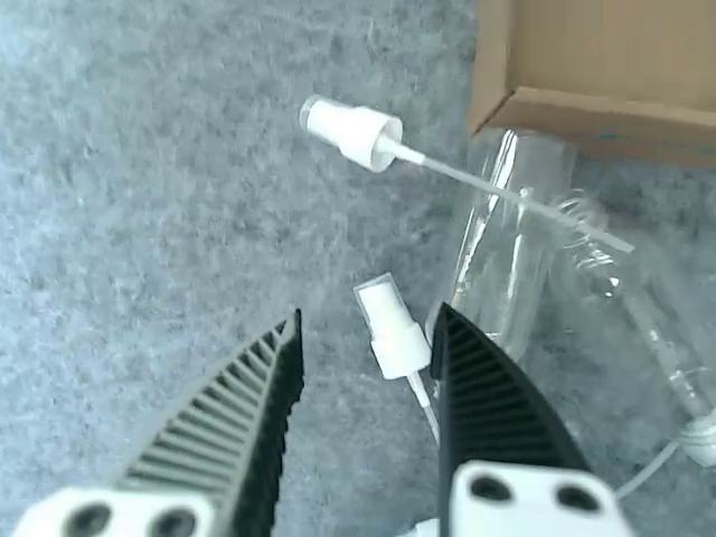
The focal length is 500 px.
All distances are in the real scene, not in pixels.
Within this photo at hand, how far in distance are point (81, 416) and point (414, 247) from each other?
0.544ft

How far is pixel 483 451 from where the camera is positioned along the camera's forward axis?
0.09 m

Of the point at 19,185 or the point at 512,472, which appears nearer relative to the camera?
the point at 512,472

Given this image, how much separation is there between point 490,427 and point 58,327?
20.6 cm

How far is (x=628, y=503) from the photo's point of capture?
0.21 metres

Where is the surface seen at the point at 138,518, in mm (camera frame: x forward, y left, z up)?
(70, 30, -34)

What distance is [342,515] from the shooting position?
0.724 ft

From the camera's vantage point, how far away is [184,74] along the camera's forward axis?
0.23 meters

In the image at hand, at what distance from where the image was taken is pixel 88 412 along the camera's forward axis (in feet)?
0.74

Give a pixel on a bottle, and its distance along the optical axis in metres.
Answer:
(509,251), 0.210 metres

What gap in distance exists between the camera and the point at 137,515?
7.0 cm

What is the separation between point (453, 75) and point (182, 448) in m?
0.19

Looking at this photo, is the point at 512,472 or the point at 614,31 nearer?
the point at 512,472

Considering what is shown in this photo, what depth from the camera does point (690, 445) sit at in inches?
8.28

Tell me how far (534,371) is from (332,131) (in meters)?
0.13

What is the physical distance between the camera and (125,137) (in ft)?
0.74

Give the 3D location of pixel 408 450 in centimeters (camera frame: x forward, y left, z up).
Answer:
(21.9, -2.3, -7.7)
